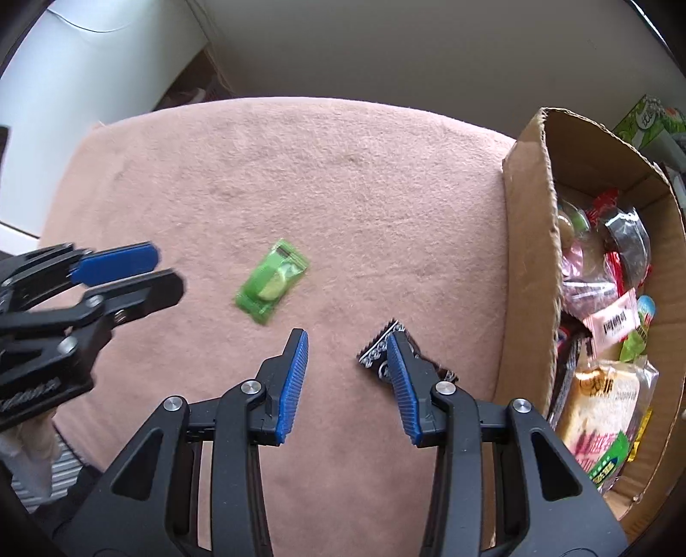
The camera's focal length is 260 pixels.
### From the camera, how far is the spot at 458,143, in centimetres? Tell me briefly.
Looks like 15.2cm.

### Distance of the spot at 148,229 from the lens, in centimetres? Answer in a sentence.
I'd say 16.8cm.

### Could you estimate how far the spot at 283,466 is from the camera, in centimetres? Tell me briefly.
Around 12.7cm.

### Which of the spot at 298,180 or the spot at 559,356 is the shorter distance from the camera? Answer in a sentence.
Pretty sure it's the spot at 559,356.

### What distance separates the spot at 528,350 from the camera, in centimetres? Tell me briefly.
Around 8.9cm.

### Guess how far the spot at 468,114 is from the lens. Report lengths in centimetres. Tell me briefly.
Around 56.6cm.

